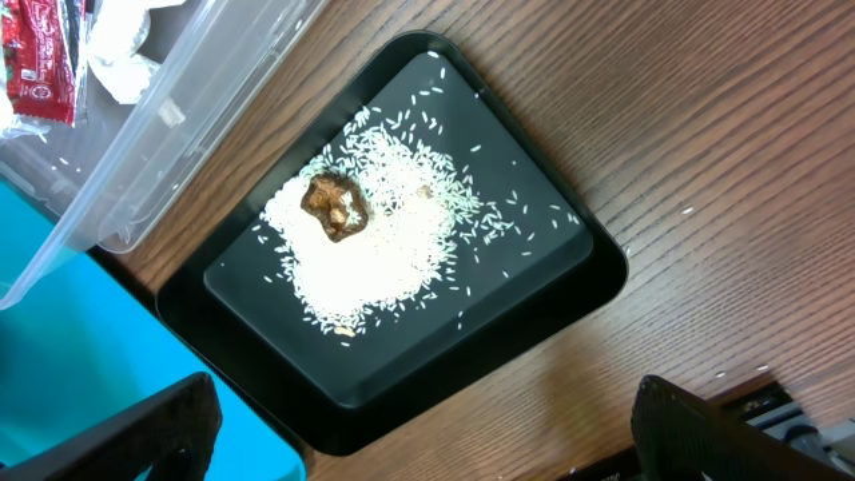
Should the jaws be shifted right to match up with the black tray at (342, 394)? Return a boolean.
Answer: false
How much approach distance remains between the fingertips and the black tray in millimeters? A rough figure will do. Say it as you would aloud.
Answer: two hundred two millimetres
